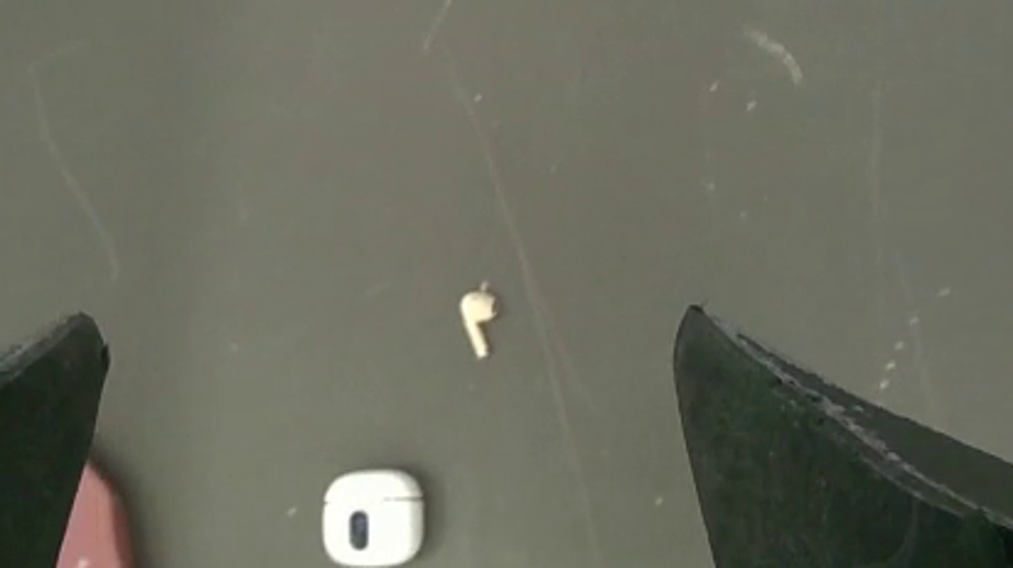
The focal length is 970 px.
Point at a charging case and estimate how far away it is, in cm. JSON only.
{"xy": [372, 522], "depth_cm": 46.1}
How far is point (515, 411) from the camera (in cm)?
46.6
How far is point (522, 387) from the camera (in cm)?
46.8
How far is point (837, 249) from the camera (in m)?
0.41
